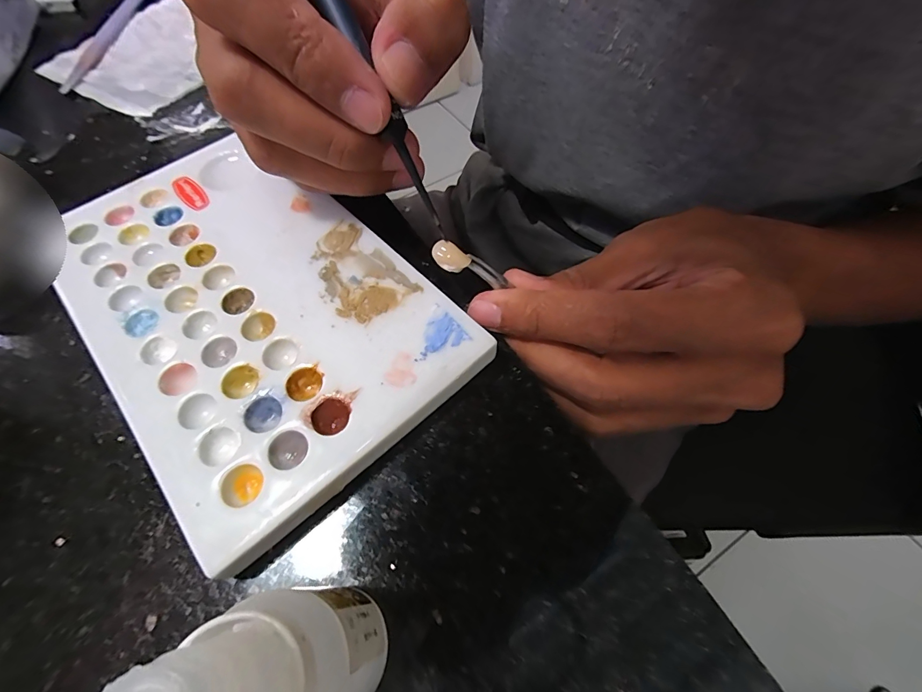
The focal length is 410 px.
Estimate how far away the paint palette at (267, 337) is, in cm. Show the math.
Edges: (98, 196), (343, 488)
Real size ≈ 12.8 cm
Apparent size = √((343 - 98)² + (488 - 196)²) = 381 px
Depth = focal length × real size / apparent size = 410 × 12.8 / 381 = 13.8 cm
